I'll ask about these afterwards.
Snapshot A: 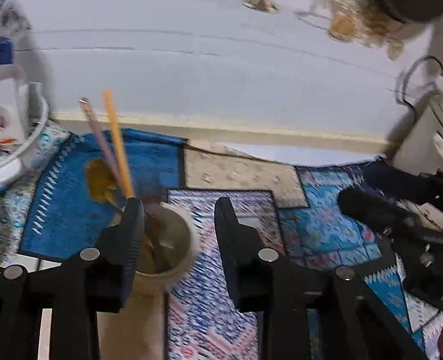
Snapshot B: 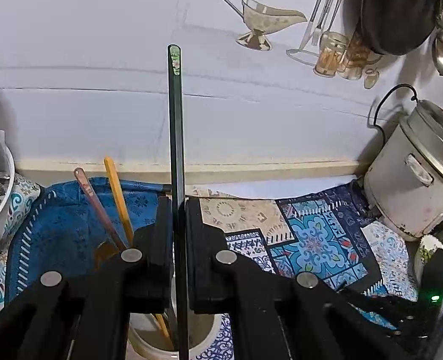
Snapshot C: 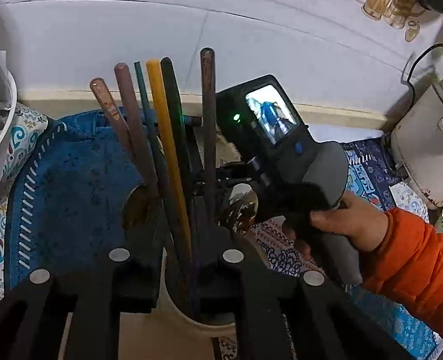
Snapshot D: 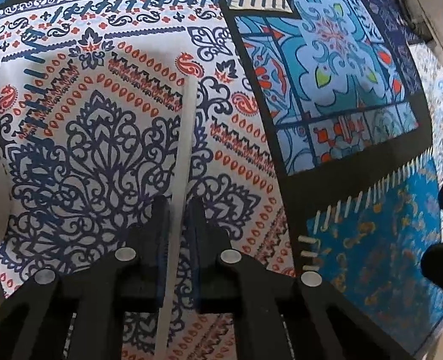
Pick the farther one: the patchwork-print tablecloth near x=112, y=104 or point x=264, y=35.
point x=264, y=35
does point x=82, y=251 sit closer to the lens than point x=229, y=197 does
Yes.
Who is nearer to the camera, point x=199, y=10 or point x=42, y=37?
point x=42, y=37
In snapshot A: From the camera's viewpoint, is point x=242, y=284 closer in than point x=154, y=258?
Yes.
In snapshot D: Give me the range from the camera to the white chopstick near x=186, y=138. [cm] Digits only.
13.4
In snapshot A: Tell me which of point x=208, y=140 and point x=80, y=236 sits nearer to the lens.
point x=80, y=236
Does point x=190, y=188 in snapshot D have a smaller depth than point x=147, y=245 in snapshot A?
Yes.
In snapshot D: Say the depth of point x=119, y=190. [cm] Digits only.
12.3
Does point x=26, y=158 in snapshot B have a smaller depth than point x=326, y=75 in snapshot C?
Yes.
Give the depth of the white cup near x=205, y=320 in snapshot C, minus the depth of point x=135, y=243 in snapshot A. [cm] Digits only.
7.1
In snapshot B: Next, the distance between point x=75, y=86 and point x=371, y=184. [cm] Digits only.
63.8
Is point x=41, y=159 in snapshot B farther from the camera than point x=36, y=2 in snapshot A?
Yes.
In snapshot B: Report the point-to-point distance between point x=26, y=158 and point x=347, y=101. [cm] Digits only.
57.6
